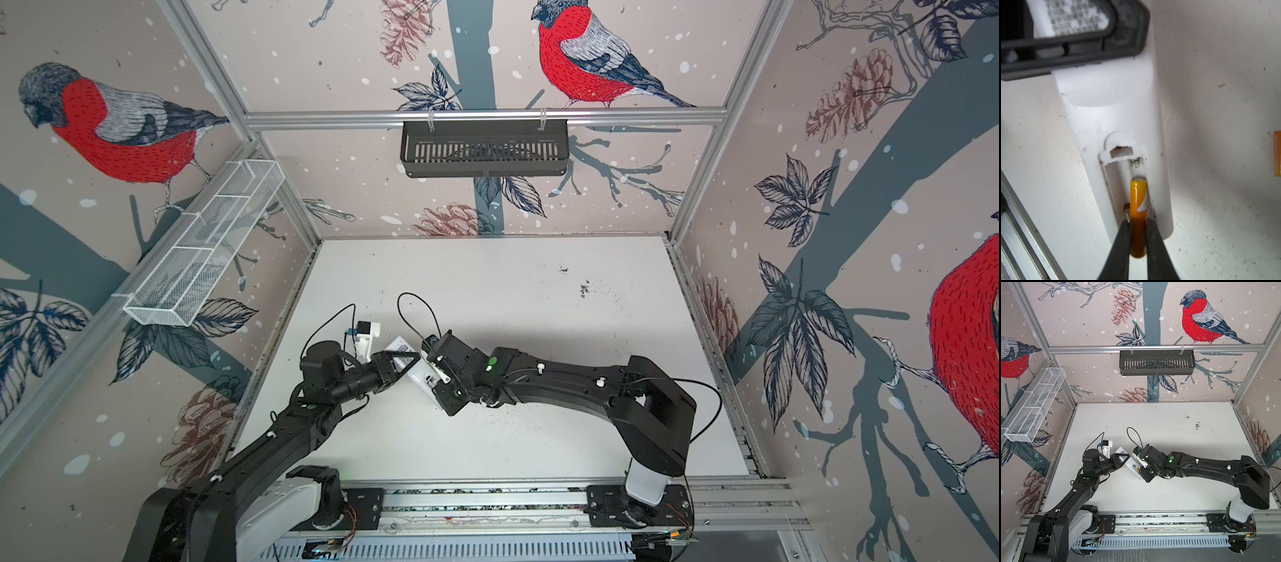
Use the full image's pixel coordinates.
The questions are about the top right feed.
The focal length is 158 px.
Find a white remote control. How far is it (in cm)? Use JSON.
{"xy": [1109, 116], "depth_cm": 7.5}
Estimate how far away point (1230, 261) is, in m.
0.16
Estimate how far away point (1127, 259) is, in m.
0.07
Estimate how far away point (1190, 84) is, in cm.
18.7
